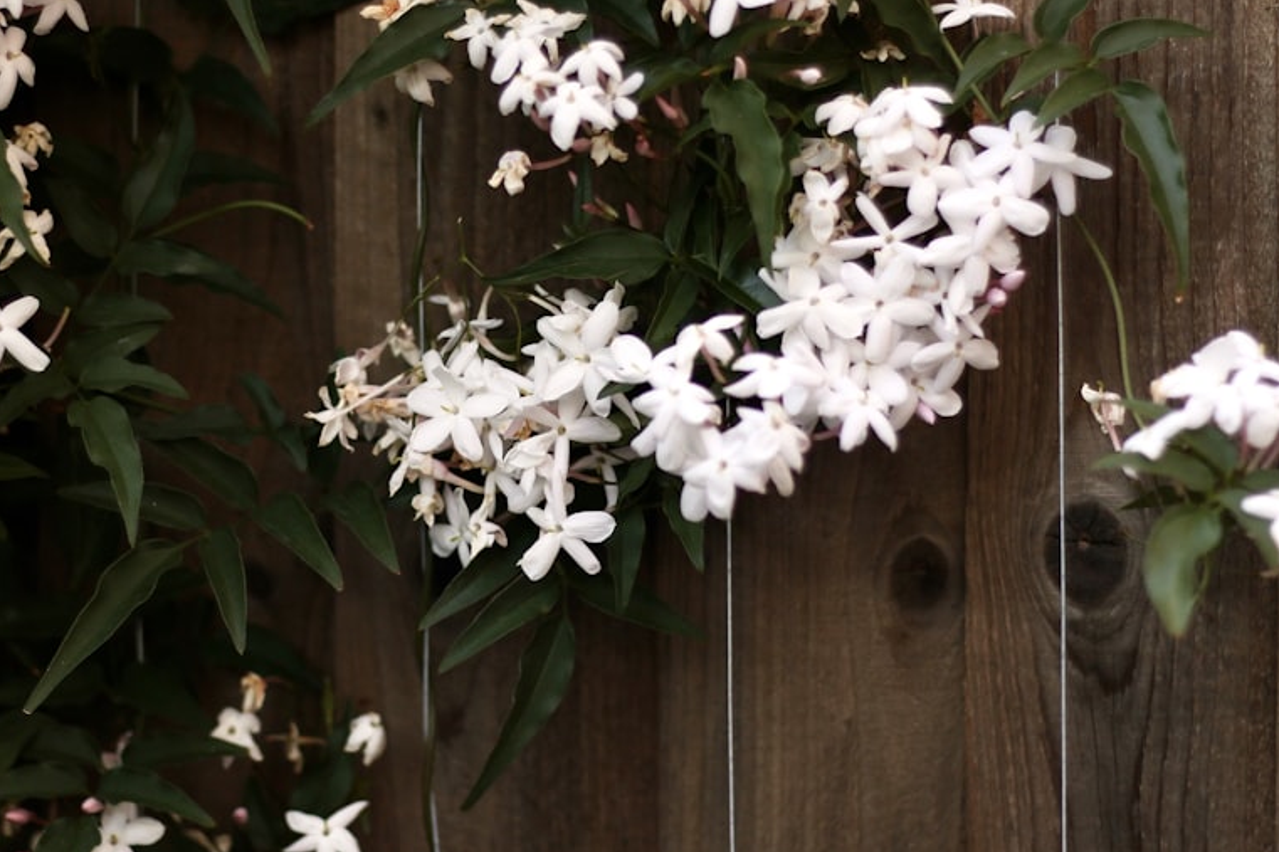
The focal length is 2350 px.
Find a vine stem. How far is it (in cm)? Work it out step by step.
Pixel: (1115, 313)
Endpoints: (1078, 217), (1143, 426)
Apparent span = sqrt((1143 - 1078)**2 + (426 - 217)**2) = 219 px
Real span ~ 5.4 cm
Depth = focal length * real span / apparent span = 2350 * 5.4 / 219 = 57.9 cm
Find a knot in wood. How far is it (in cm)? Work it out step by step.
Pixel: (1089, 553)
Endpoints: (1084, 499), (1094, 607)
Apparent span = sqrt((1094 - 1084)**2 + (607 - 499)**2) = 108 px
Real span ~ 2.8 cm
Depth = focal length * real span / apparent span = 2350 * 2.8 / 108 = 60.9 cm
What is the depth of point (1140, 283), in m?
0.604
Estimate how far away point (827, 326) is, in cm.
56.3
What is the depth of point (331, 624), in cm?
67.5
